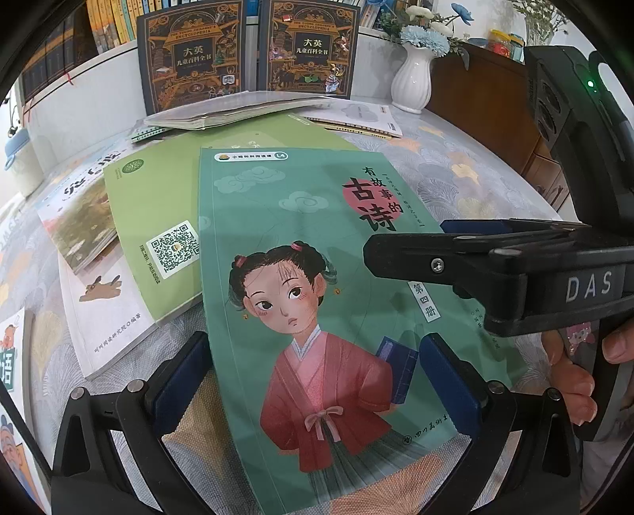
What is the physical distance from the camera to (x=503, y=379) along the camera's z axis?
0.10m

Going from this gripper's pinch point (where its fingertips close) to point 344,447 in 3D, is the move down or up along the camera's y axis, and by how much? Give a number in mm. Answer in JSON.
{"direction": "down", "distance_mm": 41}

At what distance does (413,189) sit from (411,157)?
71 mm

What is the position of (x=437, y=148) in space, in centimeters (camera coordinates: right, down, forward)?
(17.6, -16.6, 28.6)

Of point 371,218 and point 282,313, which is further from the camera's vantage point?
point 371,218

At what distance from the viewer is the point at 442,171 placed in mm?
238

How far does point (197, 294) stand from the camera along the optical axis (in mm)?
108

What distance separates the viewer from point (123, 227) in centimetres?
11.6

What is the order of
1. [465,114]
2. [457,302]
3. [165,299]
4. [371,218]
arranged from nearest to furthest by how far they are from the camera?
[165,299] → [457,302] → [371,218] → [465,114]

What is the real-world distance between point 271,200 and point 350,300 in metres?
0.08

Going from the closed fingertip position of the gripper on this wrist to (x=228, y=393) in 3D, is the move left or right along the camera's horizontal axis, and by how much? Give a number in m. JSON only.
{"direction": "left", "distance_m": 0.034}

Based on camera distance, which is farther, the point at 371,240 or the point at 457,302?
the point at 457,302

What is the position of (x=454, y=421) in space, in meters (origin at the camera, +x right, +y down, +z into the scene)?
(0.052, 0.058, 0.064)

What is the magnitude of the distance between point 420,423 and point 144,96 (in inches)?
22.19

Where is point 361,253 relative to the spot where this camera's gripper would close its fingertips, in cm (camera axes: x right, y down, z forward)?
(2.8, -4.1, 0.9)

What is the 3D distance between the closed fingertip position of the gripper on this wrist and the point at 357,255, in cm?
4.8

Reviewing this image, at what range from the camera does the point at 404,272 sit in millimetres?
90

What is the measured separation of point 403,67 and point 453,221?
0.47m

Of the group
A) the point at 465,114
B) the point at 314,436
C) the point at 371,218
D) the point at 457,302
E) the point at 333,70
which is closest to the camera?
the point at 314,436

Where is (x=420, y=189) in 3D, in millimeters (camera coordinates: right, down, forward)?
(100, -71, 204)

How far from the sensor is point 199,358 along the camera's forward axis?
0.09 metres

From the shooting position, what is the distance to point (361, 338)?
0.11 metres

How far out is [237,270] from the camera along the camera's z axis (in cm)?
11.5

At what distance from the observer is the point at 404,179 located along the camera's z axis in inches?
8.30

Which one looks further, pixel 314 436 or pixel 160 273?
pixel 160 273

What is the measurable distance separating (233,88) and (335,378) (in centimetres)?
49.8

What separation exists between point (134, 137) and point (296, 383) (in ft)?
1.08
